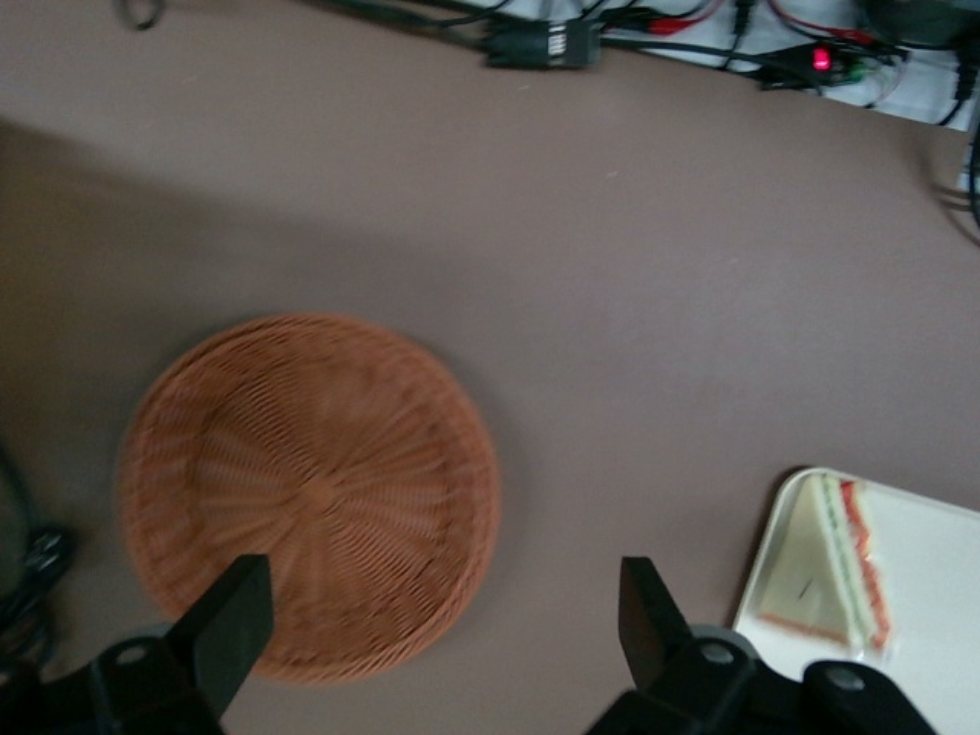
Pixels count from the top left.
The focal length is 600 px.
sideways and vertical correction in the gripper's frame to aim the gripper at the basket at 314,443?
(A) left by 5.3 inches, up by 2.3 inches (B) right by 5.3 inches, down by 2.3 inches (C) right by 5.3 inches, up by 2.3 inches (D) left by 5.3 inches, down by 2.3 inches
D
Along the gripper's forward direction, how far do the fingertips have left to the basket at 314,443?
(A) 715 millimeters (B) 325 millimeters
B
